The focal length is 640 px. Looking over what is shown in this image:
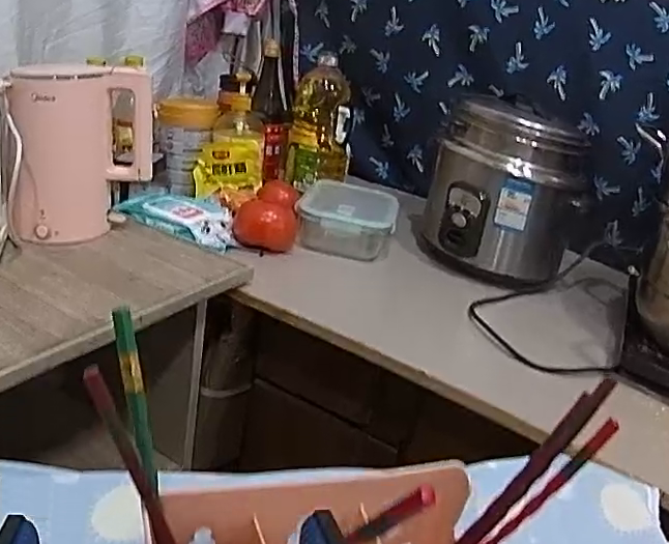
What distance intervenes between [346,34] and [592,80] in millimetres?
526

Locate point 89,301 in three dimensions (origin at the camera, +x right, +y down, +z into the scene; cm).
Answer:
(-26.6, 2.9, 66.2)

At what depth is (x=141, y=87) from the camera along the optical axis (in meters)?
0.780

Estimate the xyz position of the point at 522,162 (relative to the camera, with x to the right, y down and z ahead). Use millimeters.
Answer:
(282, -163, 907)

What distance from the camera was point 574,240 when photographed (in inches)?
48.24

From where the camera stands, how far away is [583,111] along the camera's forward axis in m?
1.106

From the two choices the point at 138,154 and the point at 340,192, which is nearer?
the point at 138,154

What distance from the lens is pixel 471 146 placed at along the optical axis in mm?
938

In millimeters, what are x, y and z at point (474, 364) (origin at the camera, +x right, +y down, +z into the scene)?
(170, 104, 748)

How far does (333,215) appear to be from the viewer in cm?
95.1

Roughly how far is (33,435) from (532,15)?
3.779ft

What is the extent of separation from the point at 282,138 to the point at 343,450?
0.556 meters

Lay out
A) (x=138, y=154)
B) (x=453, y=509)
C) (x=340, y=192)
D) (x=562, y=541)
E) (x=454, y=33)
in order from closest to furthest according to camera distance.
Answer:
(x=453, y=509) < (x=562, y=541) < (x=138, y=154) < (x=340, y=192) < (x=454, y=33)

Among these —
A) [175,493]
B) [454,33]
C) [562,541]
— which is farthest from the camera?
[454,33]

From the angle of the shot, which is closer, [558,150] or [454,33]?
[558,150]

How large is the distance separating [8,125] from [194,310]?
1.125 feet

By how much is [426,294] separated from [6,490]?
630 mm

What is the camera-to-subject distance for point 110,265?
29.59 inches

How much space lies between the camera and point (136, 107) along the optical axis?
2.583ft

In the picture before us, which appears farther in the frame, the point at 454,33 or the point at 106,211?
the point at 454,33

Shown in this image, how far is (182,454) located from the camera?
0.934 metres

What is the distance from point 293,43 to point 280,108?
0.710 feet

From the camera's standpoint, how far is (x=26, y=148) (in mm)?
733
